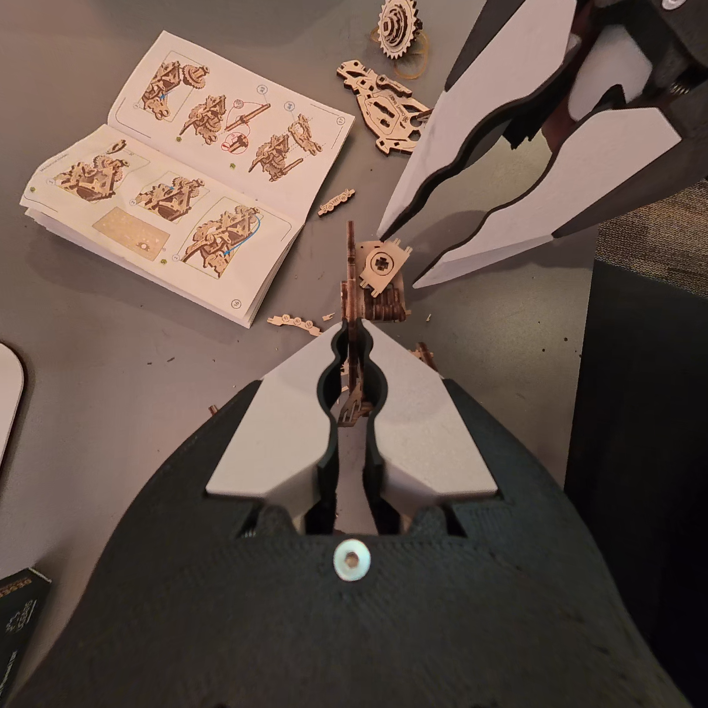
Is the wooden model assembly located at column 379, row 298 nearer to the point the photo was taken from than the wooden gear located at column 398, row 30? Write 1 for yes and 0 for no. 1
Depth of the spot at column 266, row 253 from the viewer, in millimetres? 207 millimetres
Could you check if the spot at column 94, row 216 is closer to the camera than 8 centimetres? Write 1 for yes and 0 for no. 0
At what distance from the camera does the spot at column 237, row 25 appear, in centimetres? 23.2 centimetres
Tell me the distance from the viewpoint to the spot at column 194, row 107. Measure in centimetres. 22.1 centimetres
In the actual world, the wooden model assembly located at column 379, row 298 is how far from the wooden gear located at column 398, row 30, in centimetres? 21.0 centimetres
